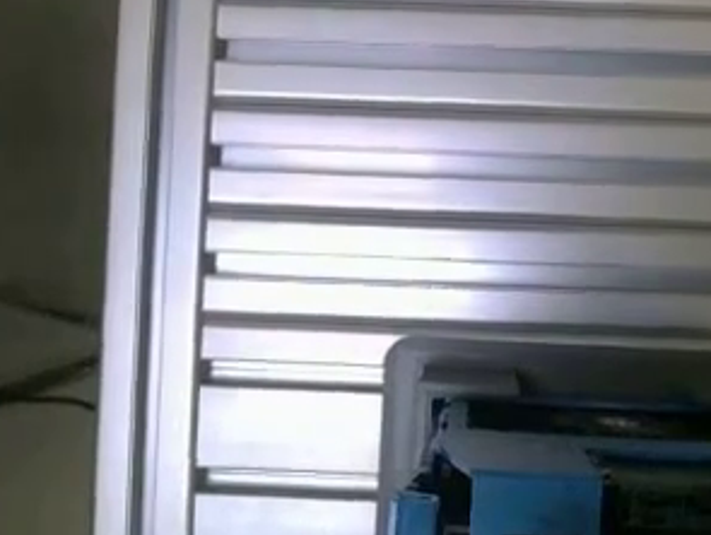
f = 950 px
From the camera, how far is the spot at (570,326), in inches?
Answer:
About 13.5 inches.
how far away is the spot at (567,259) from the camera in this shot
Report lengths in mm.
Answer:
About 342 millimeters.
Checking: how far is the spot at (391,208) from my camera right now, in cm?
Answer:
About 35.3 centimeters.
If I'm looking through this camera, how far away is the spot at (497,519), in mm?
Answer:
About 189 millimeters.
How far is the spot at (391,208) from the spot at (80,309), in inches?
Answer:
About 38.0 inches.
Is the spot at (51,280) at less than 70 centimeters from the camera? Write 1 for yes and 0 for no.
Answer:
0
